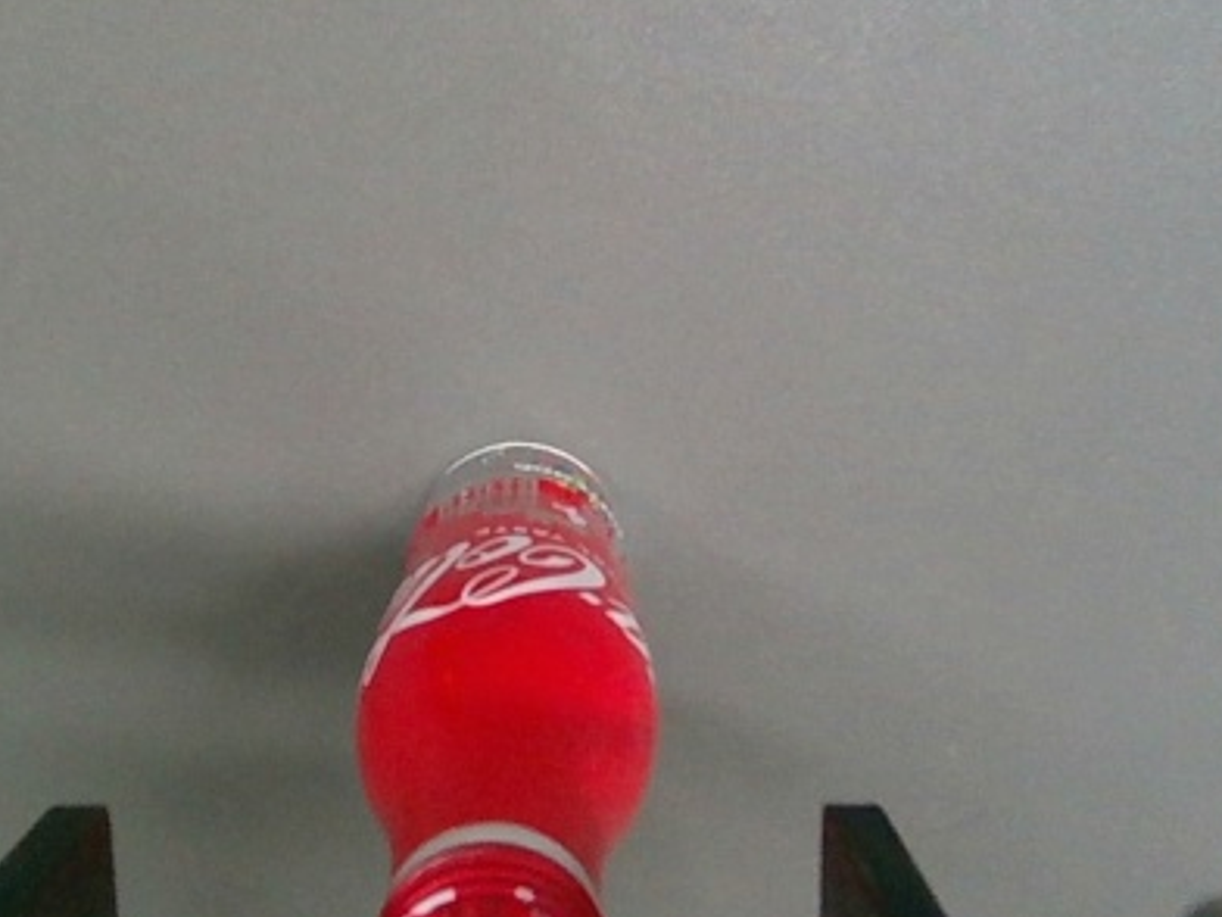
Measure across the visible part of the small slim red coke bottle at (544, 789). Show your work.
Physical size ≈ 3.9 cm
Endpoints: (366, 789), (643, 789)
Size in the image = 643 - 366 = 277 px
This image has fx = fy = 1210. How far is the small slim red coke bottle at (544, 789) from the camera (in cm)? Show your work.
Depth = focal length * physical size / size in the image = 1210 * 3.9 / 277 = 17.0 cm
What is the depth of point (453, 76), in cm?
28.7
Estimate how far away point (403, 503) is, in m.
0.306
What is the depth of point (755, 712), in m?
0.318
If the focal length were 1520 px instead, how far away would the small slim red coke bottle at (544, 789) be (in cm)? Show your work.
Depth = focal length * physical size / size in the image = 1520 * 3.9 / 277 = 21.4 cm
